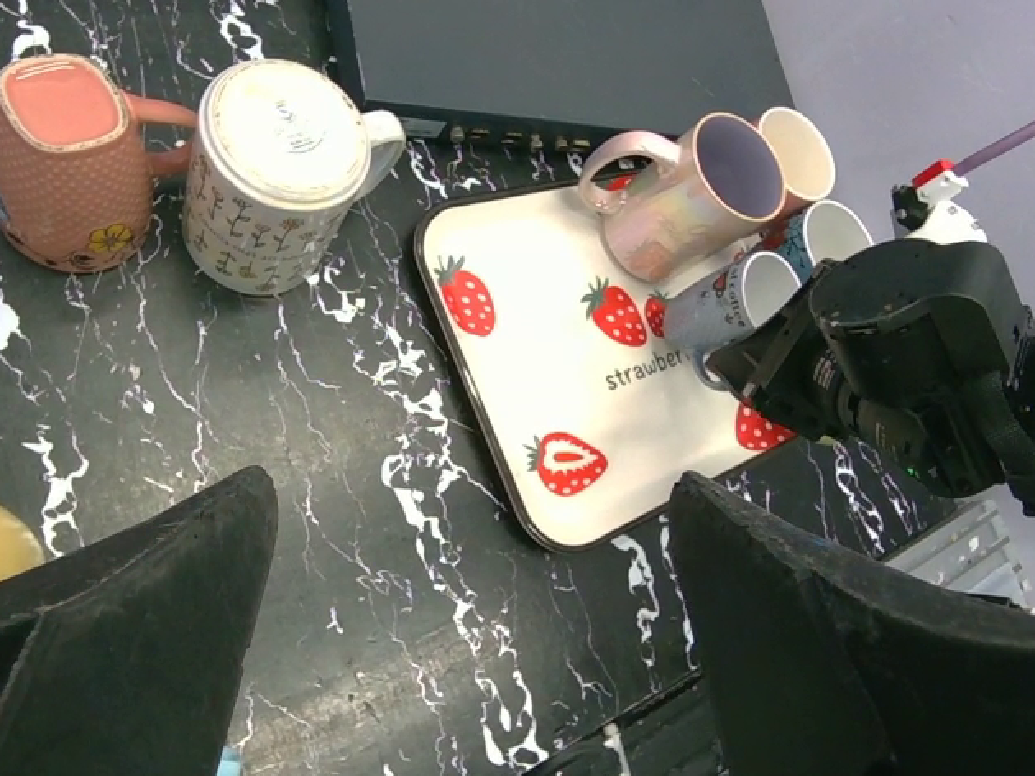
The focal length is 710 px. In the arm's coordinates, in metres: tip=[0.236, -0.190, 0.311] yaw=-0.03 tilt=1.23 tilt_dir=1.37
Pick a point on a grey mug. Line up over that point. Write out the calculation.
Grey mug: at (718, 301)
Where the gripper would land: (241, 572)
Gap right in the image ≈ 0.288 m
Gap up in the image ≈ 0.190 m
Image right, in the arm's axes = (cos(yaw), sin(yaw)) = (cos(-0.03), sin(-0.03)) = (1.000, -0.030)
Image up, in the arm's axes = (-sin(yaw), cos(yaw)) = (0.030, 1.000)
Move = gap right × image right + gap up × image up = 0.288 × (1.000, -0.030) + 0.190 × (0.030, 1.000) = (0.294, 0.181) m
New position = tip + move = (0.236, -0.190) + (0.294, 0.181) = (0.530, -0.009) m
Distance to move = √(0.294² + 0.181²) = 0.345 m
Lined up before the move (within 0.02 m)? 0.345 ≥ 0.02, so no
